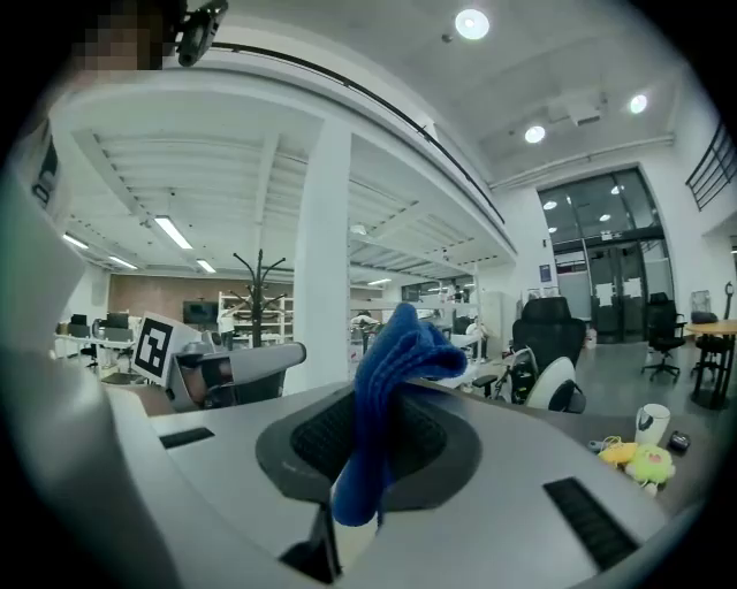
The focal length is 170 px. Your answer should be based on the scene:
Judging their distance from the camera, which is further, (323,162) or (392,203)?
(392,203)

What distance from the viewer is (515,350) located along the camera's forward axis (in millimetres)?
870

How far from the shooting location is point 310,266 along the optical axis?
75.6cm

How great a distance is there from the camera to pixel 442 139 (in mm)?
2843

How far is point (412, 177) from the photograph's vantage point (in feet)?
4.868

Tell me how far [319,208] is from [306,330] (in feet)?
1.963

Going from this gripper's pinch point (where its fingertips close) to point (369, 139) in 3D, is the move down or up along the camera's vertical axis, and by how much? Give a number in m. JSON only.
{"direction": "up", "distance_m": 1.239}

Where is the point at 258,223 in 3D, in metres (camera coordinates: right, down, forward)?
(-1.698, -1.070, 2.200)

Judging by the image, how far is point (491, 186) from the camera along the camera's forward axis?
164.77 inches

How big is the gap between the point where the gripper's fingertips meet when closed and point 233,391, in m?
0.150

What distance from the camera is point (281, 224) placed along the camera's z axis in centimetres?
266.8

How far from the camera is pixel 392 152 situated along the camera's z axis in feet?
3.935

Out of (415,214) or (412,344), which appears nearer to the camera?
(412,344)

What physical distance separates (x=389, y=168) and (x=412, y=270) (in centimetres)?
113.3

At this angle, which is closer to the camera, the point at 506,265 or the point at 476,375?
the point at 476,375

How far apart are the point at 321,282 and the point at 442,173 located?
1.952 m

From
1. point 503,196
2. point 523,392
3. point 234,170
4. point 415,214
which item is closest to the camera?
point 523,392

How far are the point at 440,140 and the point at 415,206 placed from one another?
2143 millimetres

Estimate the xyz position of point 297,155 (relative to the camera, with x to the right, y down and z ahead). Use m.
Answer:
(-0.759, -1.412, 1.391)

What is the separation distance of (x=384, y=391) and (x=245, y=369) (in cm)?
13.5

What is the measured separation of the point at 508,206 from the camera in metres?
4.137

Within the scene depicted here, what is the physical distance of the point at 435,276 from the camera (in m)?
2.404

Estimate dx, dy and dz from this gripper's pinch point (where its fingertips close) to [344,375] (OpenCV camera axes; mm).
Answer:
(-133, 347, 711)

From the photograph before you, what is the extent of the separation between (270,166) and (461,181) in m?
2.126

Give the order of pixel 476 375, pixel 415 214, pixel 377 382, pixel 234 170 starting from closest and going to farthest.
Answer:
pixel 377 382
pixel 234 170
pixel 476 375
pixel 415 214

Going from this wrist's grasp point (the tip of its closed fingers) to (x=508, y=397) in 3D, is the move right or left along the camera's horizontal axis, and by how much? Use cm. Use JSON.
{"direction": "right", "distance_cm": 75.4}

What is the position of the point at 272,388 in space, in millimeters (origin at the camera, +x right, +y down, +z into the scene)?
(-114, 105, 168)
